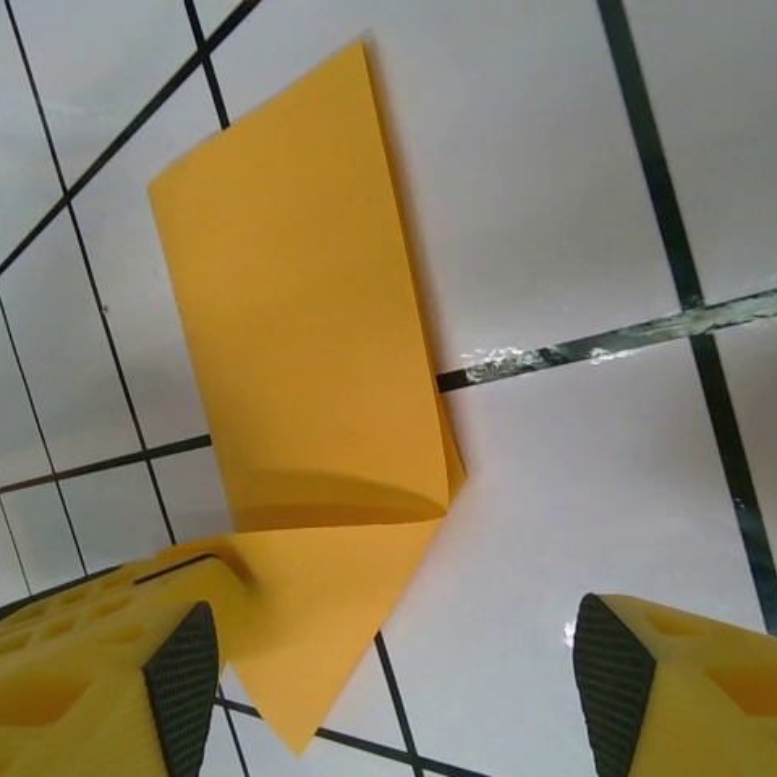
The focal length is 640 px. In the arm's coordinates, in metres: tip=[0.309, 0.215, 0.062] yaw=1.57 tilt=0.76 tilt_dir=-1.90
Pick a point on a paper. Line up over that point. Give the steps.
Paper: pixel (300, 324)
Where the gripper would land: (560, 519)
Offset right in the image ≈ -0.073 m
Offset up in the image ≈ 0.034 m
Image right, in the arm's axes = (cos(yaw), sin(yaw)) = (cos(1.57), sin(1.57)) = (0.001, 1.000)
Image up, in the arm's axes = (-sin(yaw), cos(yaw)) = (-1.000, 0.001)
Move = offset right × image right + offset up × image up = -0.073 × (0.001, 1.000) + 0.034 × (-1.000, 0.001) = (-0.034, -0.073) m
New position = tip + move = (0.309, 0.215) + (-0.034, -0.073) = (0.275, 0.142) m
Distance to move = √((-0.034)² + (-0.073)²) = 0.081 m
Lined up before the move (within 0.02 m)? 0.081 ≥ 0.02, so no
